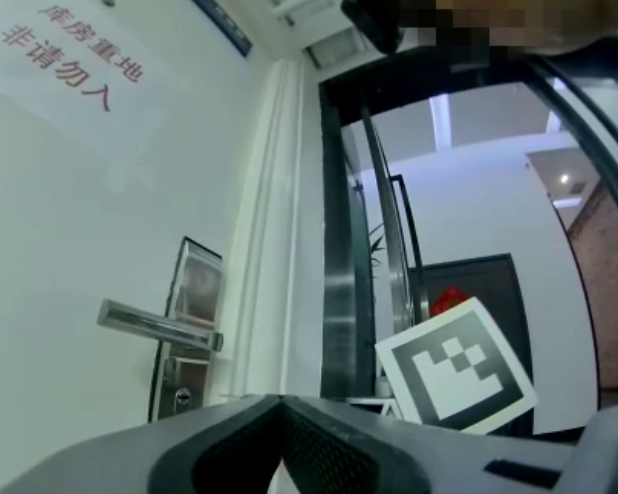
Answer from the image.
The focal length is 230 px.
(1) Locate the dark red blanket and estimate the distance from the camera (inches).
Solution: Not in this picture.
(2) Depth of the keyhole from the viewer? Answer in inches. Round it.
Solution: 8
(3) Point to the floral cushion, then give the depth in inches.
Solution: Not in this picture.
